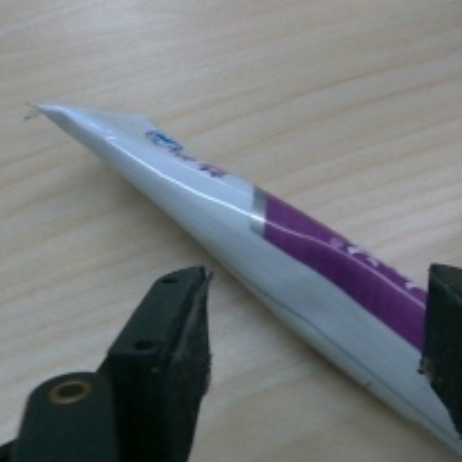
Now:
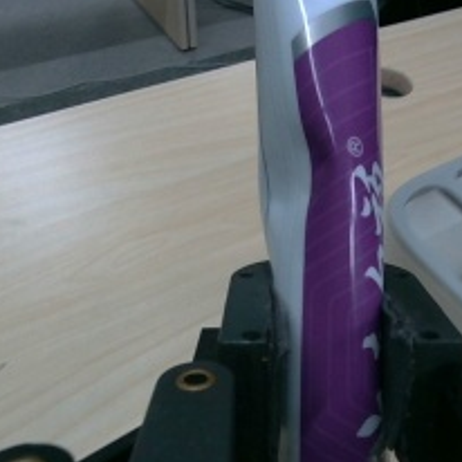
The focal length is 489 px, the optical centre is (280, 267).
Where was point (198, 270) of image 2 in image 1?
[329, 31]
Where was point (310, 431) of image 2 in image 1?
moved
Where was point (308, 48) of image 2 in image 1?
moved
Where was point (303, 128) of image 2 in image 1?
moved
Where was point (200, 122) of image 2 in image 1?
out of view
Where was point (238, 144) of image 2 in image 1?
out of view
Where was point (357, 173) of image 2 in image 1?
moved
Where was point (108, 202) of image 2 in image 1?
out of view
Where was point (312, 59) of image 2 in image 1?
moved
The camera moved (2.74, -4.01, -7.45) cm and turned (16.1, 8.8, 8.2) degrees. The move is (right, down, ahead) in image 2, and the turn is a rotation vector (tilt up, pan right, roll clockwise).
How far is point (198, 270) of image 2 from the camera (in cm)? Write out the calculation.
Match in image 1: (329, 31)
Lens distortion: small
Corrected for the turn = (329, 31) rotated by (-16.1, -8.8, -8.2) degrees = (231, 184)
Shift in y = 184 - 270 = -86 px
Pixels from centre = 184 - 267 = -83 px
Depth = (focal length · move down - pixels from centre · move ahead) / shift = (489 · (-4.01) - (-83) · (-7.45)) / (-86) = (-1960.89 - 618.35) / (-86) = -2579.24 / (-86) = 30.0 cm
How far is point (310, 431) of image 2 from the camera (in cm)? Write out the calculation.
Match in image 1: it moved, so can't triangulate
Depth by eye ≈ 8.4 cm
